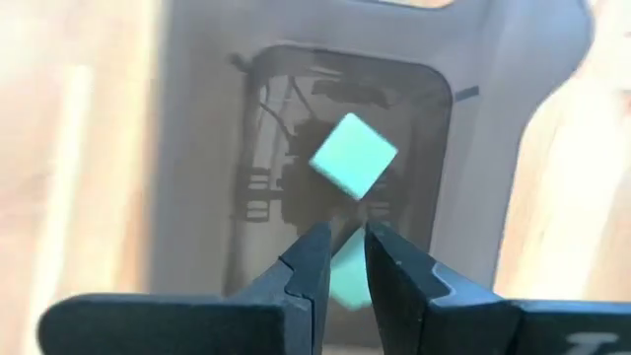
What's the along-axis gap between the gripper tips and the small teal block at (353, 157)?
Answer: about 58 mm
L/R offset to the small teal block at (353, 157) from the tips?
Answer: right: 7 mm
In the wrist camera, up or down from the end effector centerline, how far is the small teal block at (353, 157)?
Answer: up: 12 mm
